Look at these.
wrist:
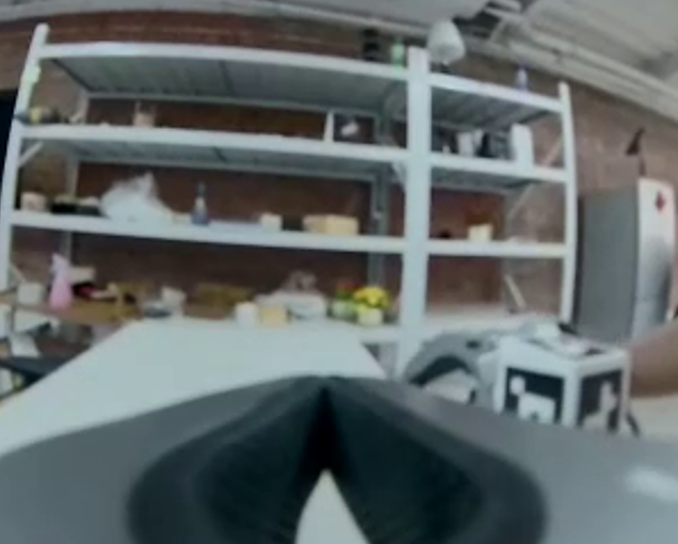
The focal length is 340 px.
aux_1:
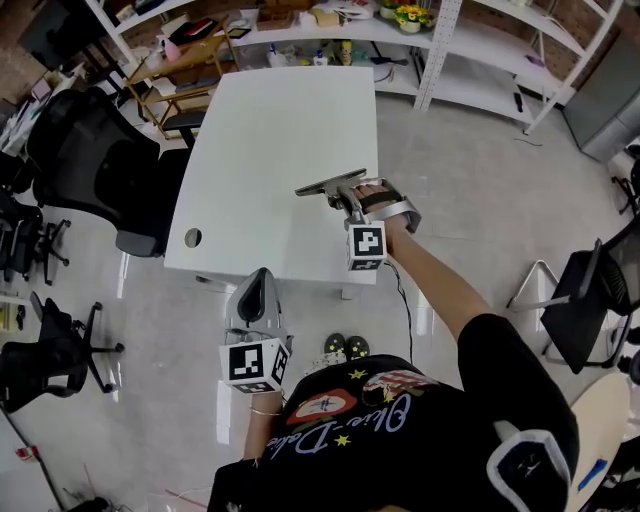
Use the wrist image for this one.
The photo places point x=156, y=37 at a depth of 1.8 m.
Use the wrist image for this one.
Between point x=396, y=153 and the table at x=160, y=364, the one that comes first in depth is the table at x=160, y=364.
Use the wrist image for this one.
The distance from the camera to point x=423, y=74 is 1.5 m.
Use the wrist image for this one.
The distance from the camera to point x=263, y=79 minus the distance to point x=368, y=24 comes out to -0.3 m.
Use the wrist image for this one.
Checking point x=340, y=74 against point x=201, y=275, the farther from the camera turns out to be point x=201, y=275.
